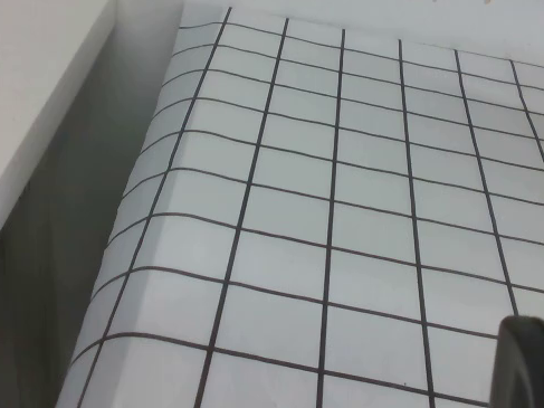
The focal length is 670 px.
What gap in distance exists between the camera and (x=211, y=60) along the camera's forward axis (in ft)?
1.59

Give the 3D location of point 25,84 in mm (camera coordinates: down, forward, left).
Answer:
(-75, 426, 154)

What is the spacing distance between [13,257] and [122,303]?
1.341ft

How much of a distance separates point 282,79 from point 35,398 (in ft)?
1.75

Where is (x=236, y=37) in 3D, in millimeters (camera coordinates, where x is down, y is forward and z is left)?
(-128, 516, 27)

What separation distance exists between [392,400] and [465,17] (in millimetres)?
374

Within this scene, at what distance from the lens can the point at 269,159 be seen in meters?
0.40

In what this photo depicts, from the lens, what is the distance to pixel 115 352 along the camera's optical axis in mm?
283

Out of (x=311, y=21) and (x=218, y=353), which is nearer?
(x=218, y=353)

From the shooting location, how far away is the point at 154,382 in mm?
272

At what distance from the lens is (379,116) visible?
1.516 feet

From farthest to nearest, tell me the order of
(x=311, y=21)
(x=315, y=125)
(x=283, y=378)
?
(x=311, y=21)
(x=315, y=125)
(x=283, y=378)

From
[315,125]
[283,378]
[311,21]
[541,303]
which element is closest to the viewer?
[283,378]

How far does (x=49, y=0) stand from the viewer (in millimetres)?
517

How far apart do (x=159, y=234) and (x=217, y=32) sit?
0.762 feet

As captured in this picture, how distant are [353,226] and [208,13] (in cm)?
26.2

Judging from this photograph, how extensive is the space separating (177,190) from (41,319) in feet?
1.46

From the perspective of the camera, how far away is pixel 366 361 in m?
0.30

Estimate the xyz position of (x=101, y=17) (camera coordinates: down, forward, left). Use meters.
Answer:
(-0.143, 0.519, 0.131)

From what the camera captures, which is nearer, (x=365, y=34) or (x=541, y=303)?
(x=541, y=303)

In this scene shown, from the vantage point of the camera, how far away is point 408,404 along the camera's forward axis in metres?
0.28

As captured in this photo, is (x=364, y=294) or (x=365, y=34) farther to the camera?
(x=365, y=34)

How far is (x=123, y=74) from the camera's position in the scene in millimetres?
602
